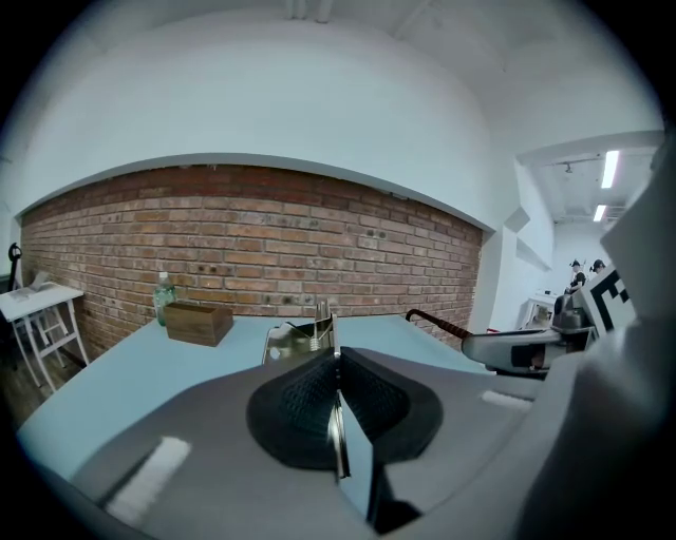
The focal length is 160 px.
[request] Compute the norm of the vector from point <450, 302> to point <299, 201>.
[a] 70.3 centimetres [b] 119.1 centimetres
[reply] [b] 119.1 centimetres
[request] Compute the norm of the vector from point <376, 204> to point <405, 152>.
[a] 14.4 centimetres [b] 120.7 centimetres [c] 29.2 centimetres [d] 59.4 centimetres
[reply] [c] 29.2 centimetres
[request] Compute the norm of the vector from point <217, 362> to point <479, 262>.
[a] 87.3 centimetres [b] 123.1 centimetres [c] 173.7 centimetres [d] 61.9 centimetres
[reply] [c] 173.7 centimetres
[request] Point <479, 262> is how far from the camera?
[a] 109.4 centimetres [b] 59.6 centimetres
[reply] [a] 109.4 centimetres
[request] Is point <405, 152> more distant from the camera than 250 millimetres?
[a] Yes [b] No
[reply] [a] Yes
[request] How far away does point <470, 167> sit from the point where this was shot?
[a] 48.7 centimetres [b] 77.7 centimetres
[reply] [b] 77.7 centimetres
